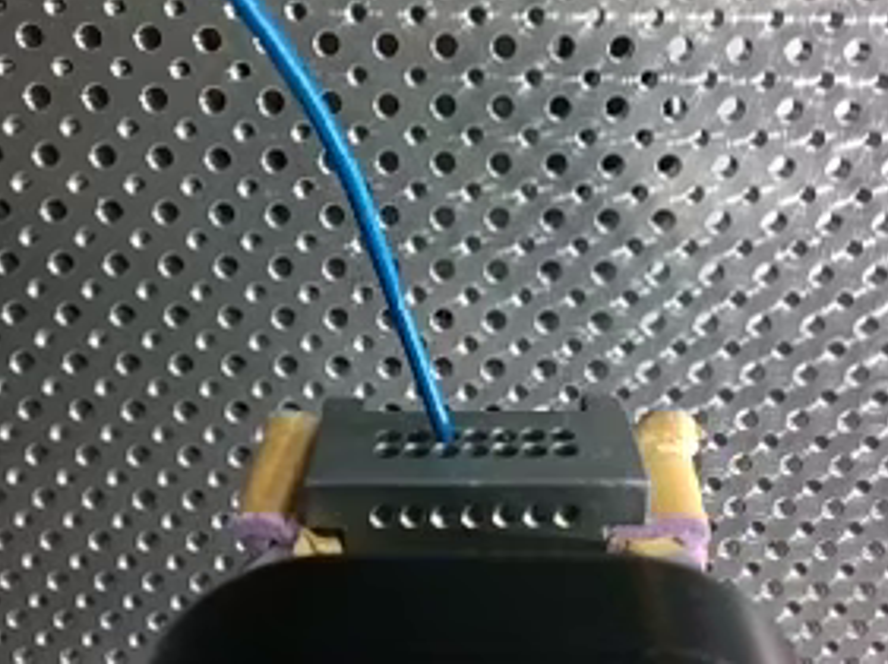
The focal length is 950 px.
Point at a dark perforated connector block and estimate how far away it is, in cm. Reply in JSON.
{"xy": [532, 482], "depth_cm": 11.2}
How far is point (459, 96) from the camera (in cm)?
33.0
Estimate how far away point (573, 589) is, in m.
0.079
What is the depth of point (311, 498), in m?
0.115
